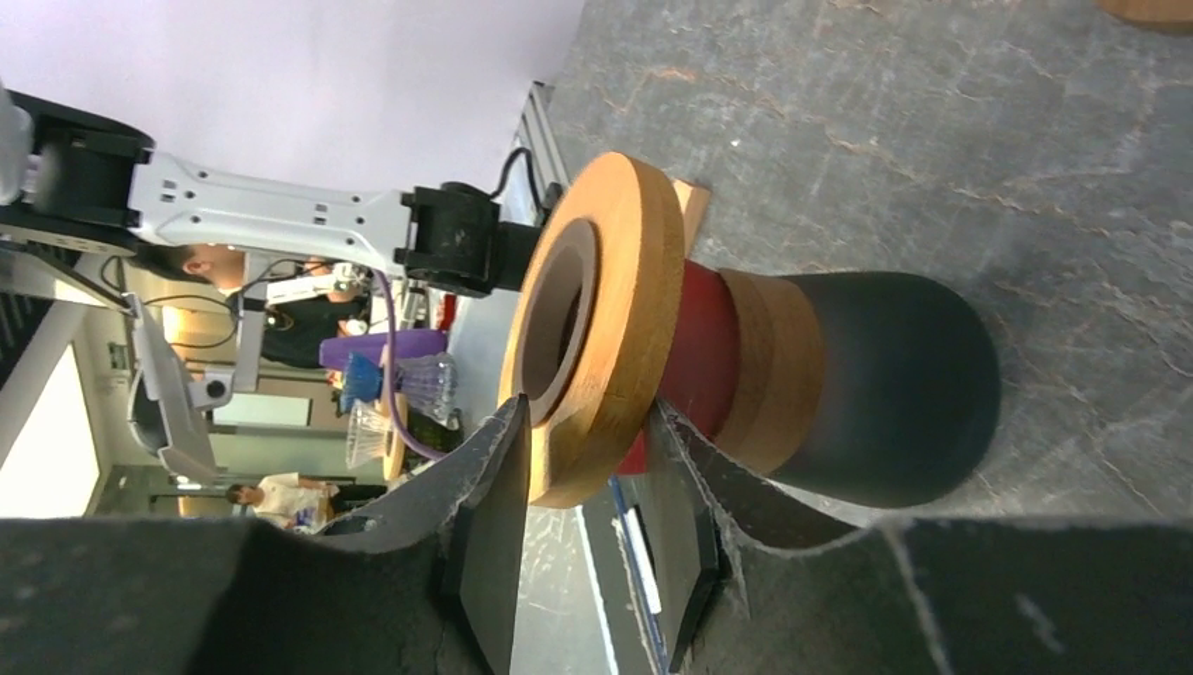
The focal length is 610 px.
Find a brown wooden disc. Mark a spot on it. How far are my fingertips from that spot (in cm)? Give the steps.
Where the fingertips would meet: pixel (587, 408), depth ≈ 15.0 cm
Brown wooden disc: pixel (619, 197), depth ≈ 15.0 cm
Ahead = object depth − fingertip depth = 15.0 − 15.0 = 0.0 cm
Right of the fingertips ≈ 0.8 cm
Down from the fingertips ≈ -5.2 cm
Distance = √(ahead² + right² + down²) = √(0.0² + 0.8² + (-5.2)²) = 5.3 cm
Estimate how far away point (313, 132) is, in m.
0.750
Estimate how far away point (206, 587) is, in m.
0.032
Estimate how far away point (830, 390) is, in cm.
17.8
